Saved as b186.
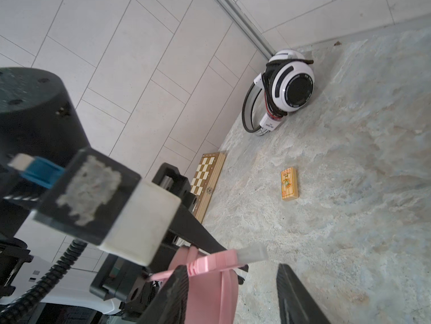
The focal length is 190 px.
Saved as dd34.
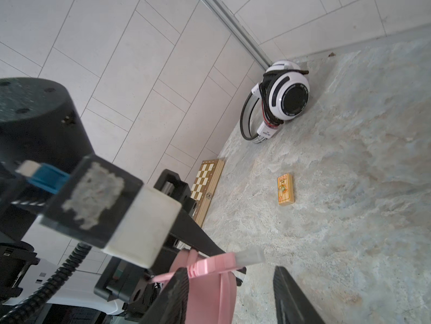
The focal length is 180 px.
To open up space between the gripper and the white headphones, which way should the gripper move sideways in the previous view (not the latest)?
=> left
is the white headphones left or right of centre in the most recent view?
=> right
